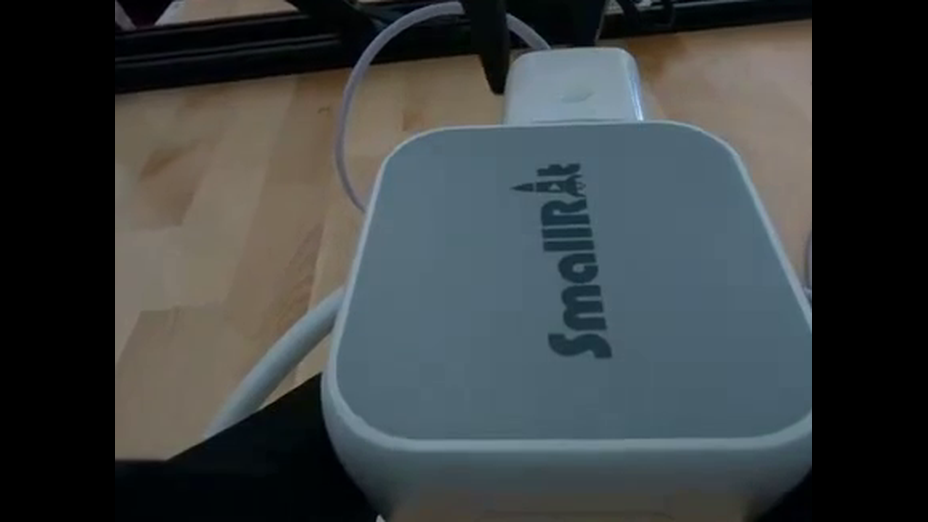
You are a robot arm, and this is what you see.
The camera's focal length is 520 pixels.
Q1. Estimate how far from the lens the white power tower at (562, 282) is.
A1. 67 millimetres

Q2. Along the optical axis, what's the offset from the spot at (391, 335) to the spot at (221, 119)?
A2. 317 millimetres

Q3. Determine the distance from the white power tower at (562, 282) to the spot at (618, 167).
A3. 24 millimetres

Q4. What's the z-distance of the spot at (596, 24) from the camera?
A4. 126 millimetres

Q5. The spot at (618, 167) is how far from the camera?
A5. 79 millimetres

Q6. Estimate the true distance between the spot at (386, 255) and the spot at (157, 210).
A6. 304 millimetres

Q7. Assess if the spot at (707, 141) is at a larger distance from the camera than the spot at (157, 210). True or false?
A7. false

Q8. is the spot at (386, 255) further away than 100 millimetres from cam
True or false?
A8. false

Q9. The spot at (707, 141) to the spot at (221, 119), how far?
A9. 378 millimetres

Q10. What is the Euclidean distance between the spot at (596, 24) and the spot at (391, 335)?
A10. 100 millimetres

